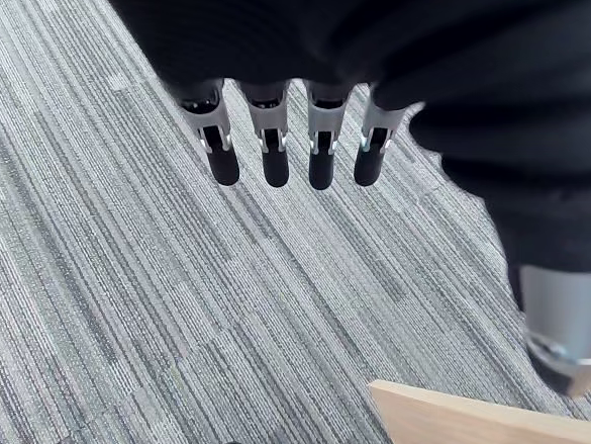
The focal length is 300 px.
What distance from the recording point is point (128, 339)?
0.42m

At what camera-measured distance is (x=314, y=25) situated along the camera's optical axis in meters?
0.05

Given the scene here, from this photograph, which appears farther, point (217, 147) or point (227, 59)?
point (217, 147)

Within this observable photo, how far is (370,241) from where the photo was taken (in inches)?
20.96

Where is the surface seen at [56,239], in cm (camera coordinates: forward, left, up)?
(45.6, 34.5, -2.5)

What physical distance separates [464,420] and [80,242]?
0.52 m

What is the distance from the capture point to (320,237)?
519mm

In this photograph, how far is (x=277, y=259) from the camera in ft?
1.62

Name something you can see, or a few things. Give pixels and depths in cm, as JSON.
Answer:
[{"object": "carpeted floor", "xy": [129, 289], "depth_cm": 44.7}]

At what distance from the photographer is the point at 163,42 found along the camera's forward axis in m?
0.06

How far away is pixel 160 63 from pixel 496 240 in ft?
2.15

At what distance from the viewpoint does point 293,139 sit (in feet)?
1.93

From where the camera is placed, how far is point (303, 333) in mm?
455

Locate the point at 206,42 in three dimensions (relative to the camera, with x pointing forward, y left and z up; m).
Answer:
(0.063, 0.018, 0.035)

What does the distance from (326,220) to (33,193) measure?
0.45 m

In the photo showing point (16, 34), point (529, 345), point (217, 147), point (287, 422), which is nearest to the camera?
point (529, 345)

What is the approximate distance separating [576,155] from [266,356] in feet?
1.49

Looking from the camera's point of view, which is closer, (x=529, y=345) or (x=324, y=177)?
(x=529, y=345)
